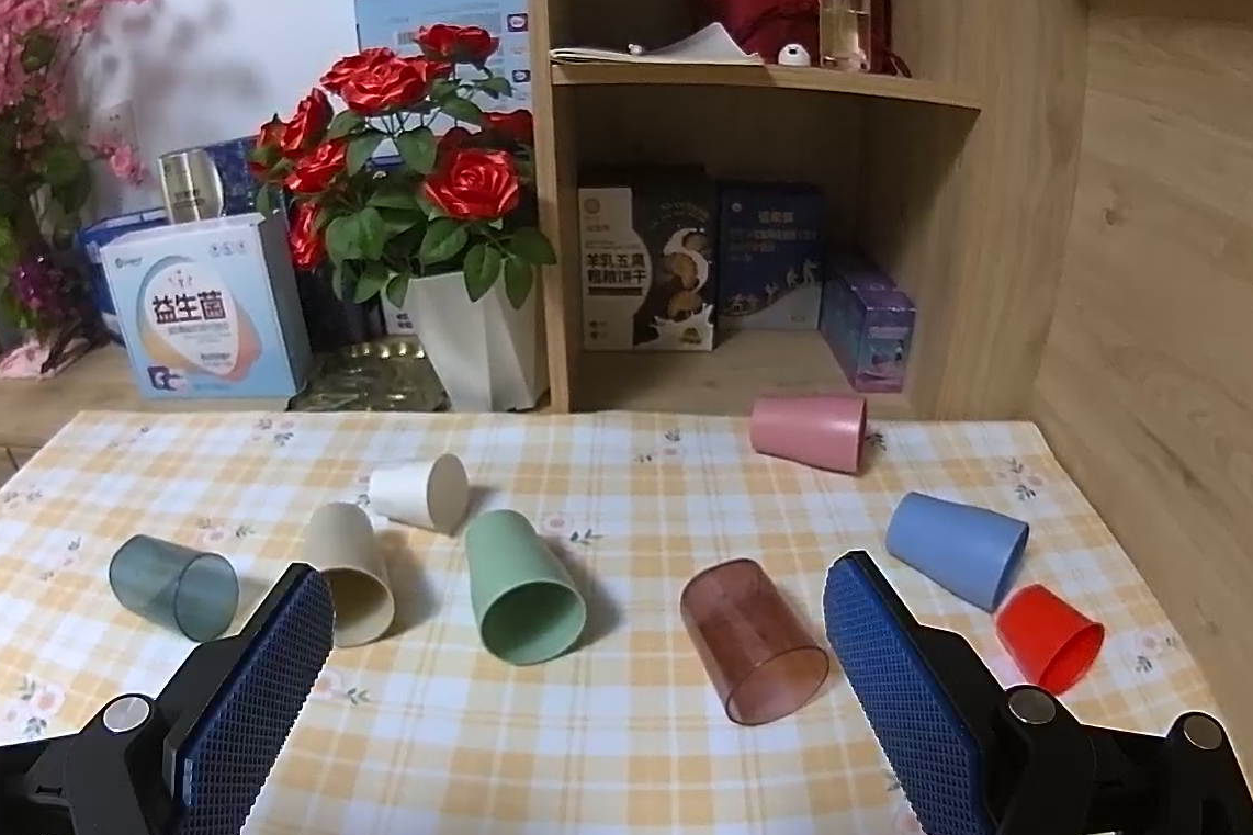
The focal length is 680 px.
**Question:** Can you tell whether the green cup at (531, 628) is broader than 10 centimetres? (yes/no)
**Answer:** no

